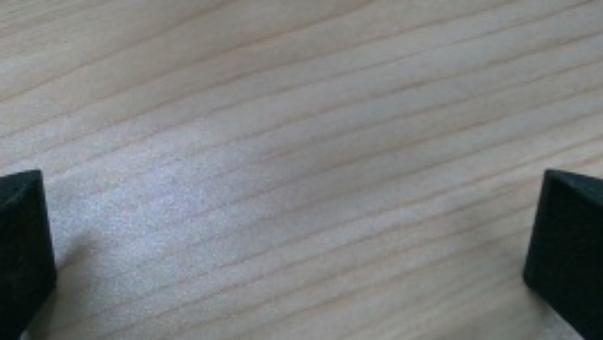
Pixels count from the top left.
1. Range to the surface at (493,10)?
15.6 cm
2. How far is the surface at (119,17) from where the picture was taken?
13.7 cm
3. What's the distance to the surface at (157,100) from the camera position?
12.8 cm
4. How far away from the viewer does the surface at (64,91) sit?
12.4 cm
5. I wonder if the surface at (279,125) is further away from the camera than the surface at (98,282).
yep
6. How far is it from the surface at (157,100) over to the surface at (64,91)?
2.5 cm
